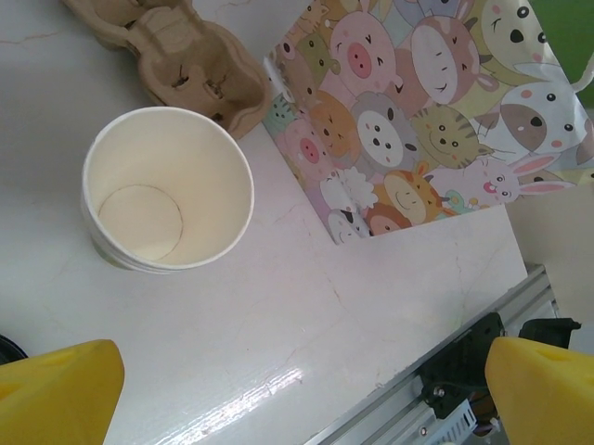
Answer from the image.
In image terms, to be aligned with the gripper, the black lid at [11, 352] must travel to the right.
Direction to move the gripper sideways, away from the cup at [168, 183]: right.
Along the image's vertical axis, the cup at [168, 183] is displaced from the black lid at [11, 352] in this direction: up.
